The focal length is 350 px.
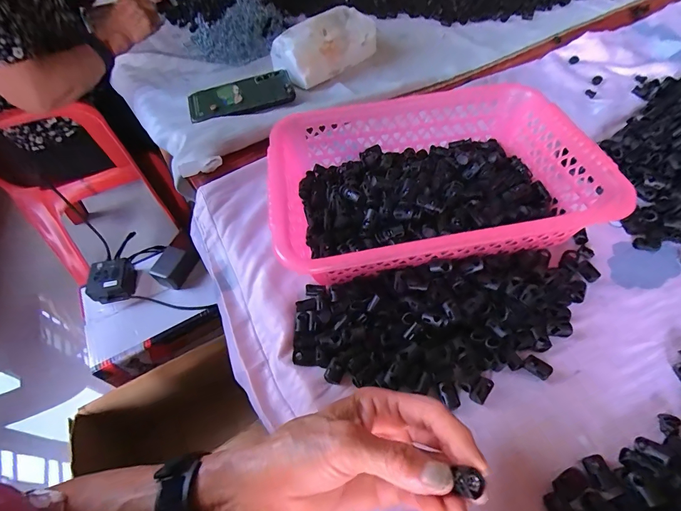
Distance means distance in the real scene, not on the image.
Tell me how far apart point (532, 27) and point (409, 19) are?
230mm

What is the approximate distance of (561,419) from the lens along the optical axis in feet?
0.871

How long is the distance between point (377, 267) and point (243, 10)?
0.628 meters

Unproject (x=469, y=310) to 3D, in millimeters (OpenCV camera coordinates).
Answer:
(107, 46, 295)

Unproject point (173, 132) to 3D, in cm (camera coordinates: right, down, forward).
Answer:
(-23.7, -17.5, 50.3)

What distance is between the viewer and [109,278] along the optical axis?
2.322 feet

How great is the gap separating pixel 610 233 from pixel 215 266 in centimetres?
41.7

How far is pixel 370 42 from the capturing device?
60.1cm

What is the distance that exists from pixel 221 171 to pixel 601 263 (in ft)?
1.437

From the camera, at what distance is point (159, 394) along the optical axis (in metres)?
0.680

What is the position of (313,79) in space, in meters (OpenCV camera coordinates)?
(-0.044, -0.282, 0.569)

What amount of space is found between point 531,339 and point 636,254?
15.5cm

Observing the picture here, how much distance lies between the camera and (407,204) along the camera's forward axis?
1.086ft

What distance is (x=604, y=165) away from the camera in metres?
0.317

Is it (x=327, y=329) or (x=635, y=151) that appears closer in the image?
(x=327, y=329)

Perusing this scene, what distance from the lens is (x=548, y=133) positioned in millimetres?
376

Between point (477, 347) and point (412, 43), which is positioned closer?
point (477, 347)

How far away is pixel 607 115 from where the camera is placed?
48.3 cm

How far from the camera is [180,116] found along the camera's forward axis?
21.40 inches

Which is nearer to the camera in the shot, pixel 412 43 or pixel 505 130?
pixel 505 130

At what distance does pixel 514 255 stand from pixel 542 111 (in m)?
0.170

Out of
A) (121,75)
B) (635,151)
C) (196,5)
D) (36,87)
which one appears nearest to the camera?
(635,151)

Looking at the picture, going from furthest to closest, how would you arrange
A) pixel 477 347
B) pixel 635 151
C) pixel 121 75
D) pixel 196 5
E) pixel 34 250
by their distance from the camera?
pixel 34 250, pixel 196 5, pixel 121 75, pixel 635 151, pixel 477 347
